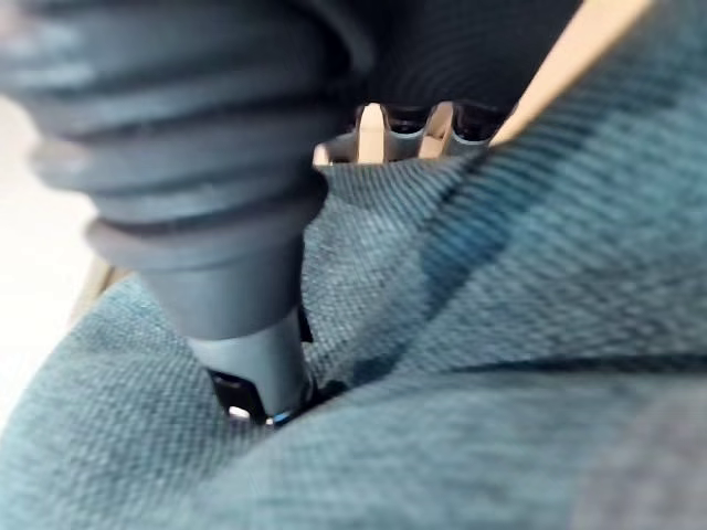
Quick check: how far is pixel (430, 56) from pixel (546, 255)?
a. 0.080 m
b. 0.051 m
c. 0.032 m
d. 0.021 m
b
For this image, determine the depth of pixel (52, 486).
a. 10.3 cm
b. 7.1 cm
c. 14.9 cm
b
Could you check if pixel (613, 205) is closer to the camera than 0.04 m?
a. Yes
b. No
b
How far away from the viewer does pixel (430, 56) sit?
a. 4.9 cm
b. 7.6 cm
b
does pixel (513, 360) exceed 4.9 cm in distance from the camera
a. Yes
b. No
a
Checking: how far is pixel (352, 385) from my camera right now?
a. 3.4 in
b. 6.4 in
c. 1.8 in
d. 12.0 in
a
